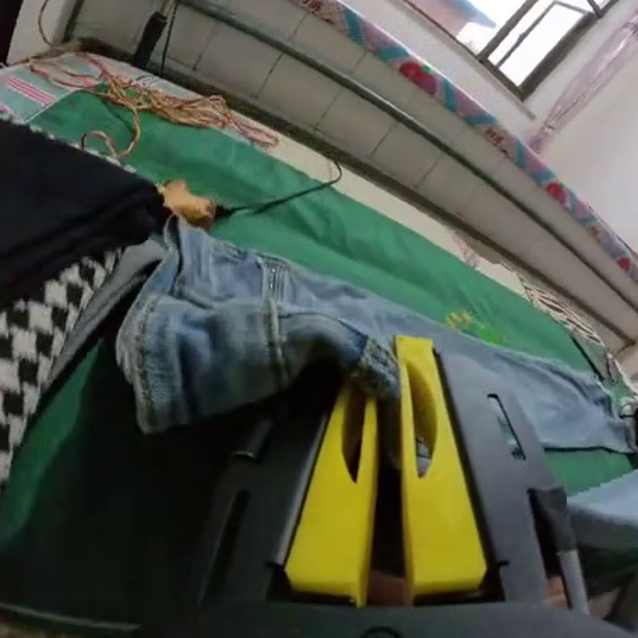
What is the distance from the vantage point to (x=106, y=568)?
24.7 centimetres

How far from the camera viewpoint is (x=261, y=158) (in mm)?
923

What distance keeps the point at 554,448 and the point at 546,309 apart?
0.884 metres

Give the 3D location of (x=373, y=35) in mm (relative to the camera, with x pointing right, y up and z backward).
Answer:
(165, 1119, -1326)

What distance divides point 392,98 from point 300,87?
38.7 centimetres

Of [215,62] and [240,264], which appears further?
[215,62]

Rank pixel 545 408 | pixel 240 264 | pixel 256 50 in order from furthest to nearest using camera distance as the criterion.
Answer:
pixel 256 50
pixel 545 408
pixel 240 264

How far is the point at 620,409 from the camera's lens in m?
1.087

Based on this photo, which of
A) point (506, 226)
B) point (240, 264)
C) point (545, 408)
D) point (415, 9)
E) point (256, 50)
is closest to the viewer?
point (240, 264)

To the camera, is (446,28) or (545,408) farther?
(446,28)

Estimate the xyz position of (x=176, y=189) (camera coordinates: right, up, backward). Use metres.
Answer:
(-0.250, 0.223, -0.651)

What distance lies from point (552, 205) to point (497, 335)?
1365mm

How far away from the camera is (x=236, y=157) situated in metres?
0.864

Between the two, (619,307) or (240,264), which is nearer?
(240,264)

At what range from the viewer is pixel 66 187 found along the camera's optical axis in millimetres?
317

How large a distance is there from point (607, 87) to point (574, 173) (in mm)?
1176

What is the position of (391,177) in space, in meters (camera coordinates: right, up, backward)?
(0.326, 0.672, -1.784)

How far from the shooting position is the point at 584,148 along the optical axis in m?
3.659

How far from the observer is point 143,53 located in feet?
3.589

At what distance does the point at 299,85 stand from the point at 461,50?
296.7cm

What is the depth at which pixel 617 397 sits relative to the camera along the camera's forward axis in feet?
3.873

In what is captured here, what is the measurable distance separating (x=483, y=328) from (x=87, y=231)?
35.41 inches

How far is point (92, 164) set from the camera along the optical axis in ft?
1.151
